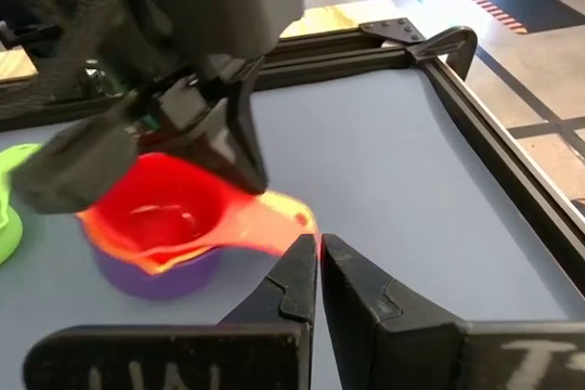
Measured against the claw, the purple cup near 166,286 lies left.
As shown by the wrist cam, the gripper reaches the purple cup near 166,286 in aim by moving down.
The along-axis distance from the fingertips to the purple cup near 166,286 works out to 11 cm.
